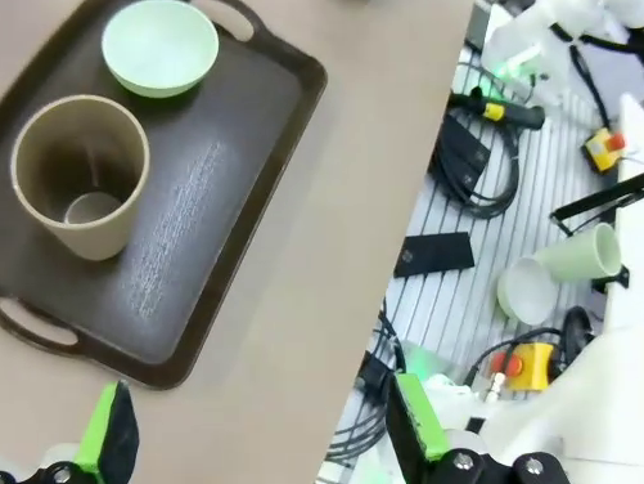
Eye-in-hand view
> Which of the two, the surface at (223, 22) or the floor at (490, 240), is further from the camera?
the floor at (490, 240)
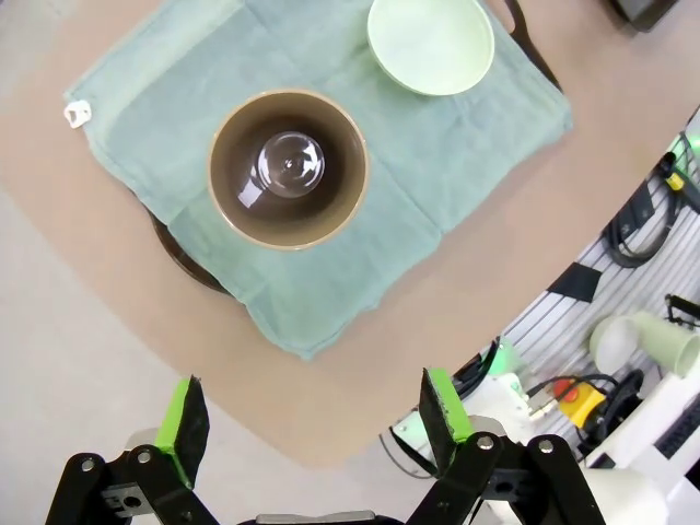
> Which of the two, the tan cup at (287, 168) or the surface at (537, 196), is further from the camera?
the surface at (537, 196)
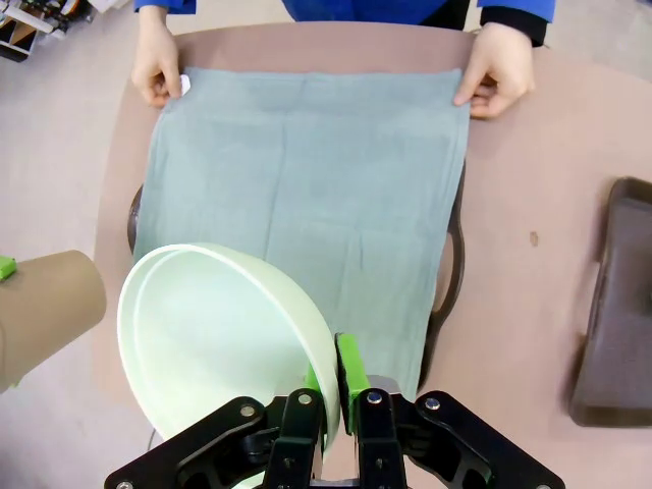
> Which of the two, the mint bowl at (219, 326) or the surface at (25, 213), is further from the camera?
the surface at (25, 213)
